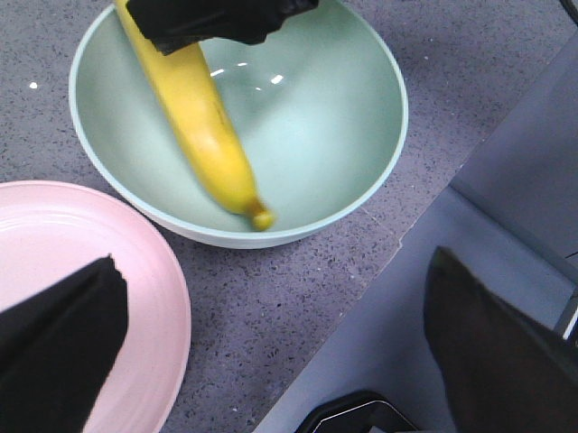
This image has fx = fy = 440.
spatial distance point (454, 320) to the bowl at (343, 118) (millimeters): 245
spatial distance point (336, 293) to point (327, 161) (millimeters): 94
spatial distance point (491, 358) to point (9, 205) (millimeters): 299
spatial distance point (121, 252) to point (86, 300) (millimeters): 219
